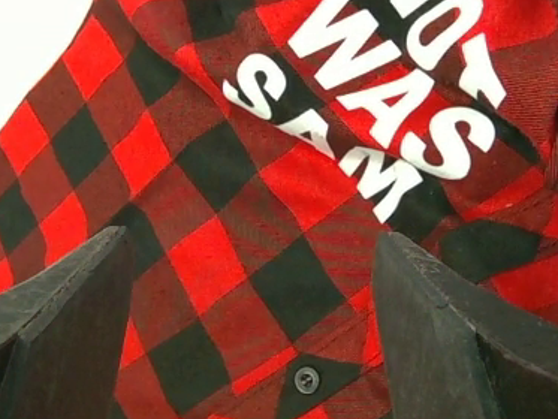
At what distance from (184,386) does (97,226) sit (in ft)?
0.354

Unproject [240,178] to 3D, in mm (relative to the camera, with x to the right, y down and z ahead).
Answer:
(-20, -16, 336)

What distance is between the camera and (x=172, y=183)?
358 mm

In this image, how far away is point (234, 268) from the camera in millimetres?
339

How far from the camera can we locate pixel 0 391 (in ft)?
0.244

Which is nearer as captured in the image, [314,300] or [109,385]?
[109,385]

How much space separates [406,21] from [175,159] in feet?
0.480

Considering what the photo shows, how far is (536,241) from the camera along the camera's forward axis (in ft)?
0.825

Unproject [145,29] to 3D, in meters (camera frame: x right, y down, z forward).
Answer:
(-0.070, -0.095, 0.336)

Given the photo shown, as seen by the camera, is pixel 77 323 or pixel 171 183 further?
pixel 171 183

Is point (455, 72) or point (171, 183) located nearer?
point (455, 72)

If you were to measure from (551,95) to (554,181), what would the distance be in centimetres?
2.9

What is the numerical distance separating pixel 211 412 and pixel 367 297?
0.348 feet

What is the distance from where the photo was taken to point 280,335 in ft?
1.072

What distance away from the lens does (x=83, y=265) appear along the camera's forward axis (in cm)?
11.6

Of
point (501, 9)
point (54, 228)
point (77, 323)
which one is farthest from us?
point (54, 228)

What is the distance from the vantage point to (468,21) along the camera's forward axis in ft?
0.793

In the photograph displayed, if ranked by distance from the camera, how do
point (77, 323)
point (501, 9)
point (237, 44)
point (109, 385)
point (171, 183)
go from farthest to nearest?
point (171, 183) → point (237, 44) → point (501, 9) → point (109, 385) → point (77, 323)

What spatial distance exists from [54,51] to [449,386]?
0.384 metres

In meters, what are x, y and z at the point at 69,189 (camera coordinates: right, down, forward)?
(-0.131, -0.013, 0.402)

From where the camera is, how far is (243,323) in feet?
1.105

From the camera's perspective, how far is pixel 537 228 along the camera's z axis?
253mm

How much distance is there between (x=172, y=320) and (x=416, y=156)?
0.561ft
